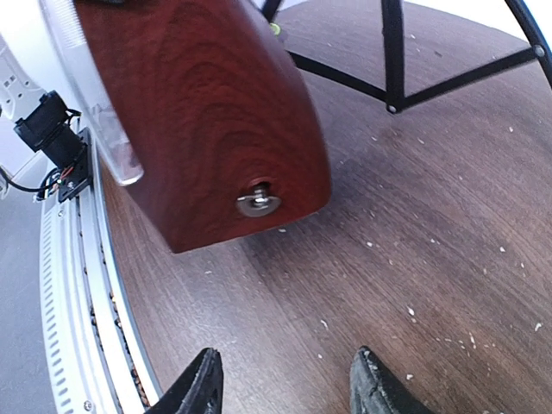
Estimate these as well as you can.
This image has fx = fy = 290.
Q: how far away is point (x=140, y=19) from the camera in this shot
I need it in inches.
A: 2.7 inches.
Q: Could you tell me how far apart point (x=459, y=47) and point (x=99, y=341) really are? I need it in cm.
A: 60.2 centimeters.
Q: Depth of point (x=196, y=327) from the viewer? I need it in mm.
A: 210 millimeters.
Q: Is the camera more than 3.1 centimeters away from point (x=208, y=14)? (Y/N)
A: Y.
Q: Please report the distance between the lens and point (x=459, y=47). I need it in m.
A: 0.354 meters.
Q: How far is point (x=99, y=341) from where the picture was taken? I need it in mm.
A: 217 millimeters.
